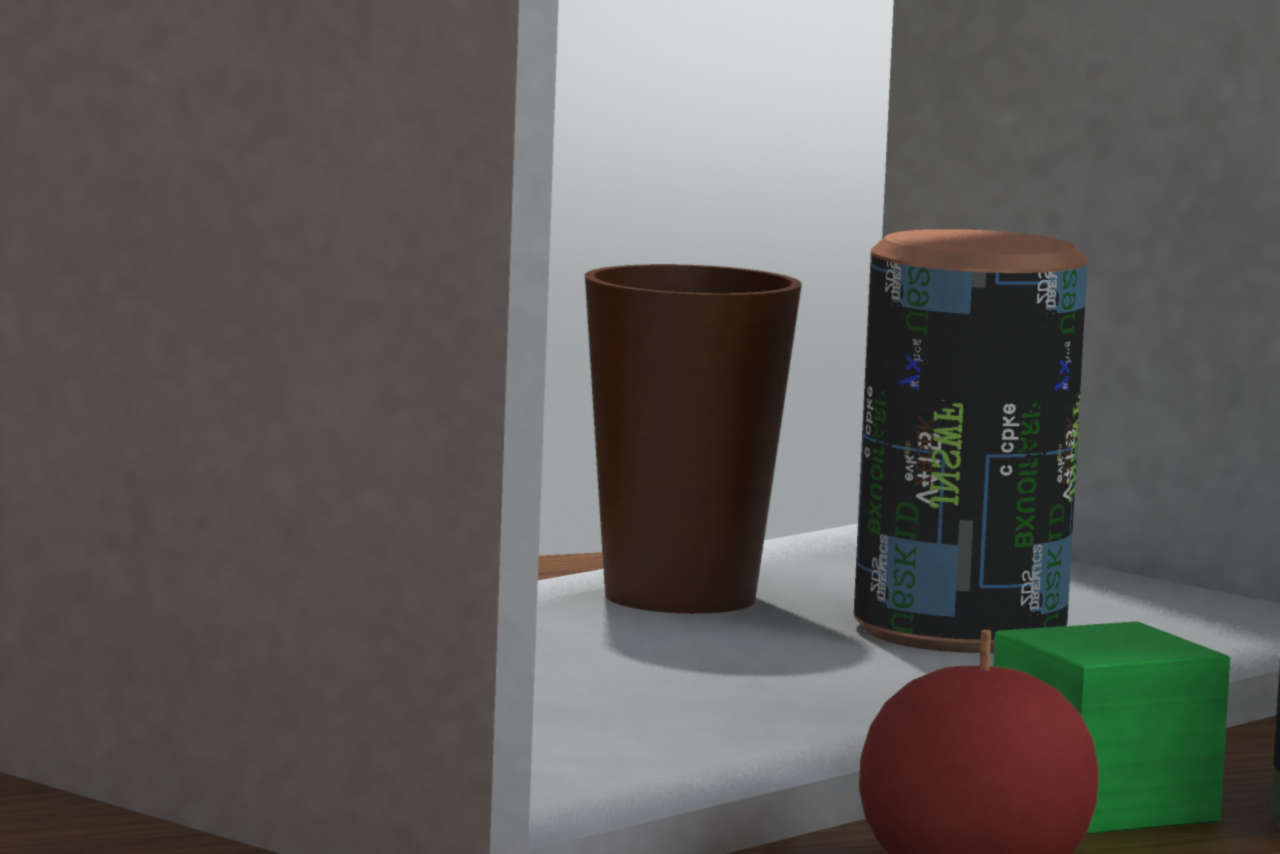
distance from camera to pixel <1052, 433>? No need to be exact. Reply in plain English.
I'd estimate 1.4 metres.
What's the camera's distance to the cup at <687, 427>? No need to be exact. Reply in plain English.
I'd say 1.4 metres.
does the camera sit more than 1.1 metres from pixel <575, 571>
Yes
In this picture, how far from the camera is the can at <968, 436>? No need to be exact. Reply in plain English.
Depth: 1.4 metres.
